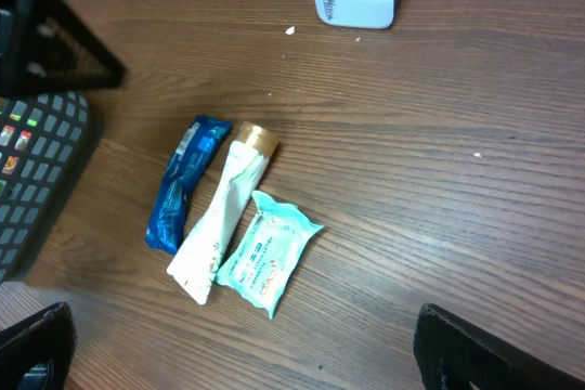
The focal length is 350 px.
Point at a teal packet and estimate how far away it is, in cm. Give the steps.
Position in the image: (257, 270)
Endpoints: (240, 294), (291, 203)
Span in pixels = √((291 - 240)² + (294 - 203)²) = 104 px
Real span ≈ 11.8 cm
Distance = focal length × real span / span in pixels = 350 × 11.8 / 104 = 39.7 cm
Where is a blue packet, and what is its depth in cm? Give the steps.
Position in the image: (208, 130)
Endpoints: (155, 248), (211, 118)
Span in pixels = √((211 - 155)² + (248 - 118)²) = 142 px
Real span ≈ 18.6 cm
Distance = focal length × real span / span in pixels = 350 × 18.6 / 142 = 45.8 cm
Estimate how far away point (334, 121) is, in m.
0.408
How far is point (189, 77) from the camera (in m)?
0.518
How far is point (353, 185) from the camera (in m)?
0.384
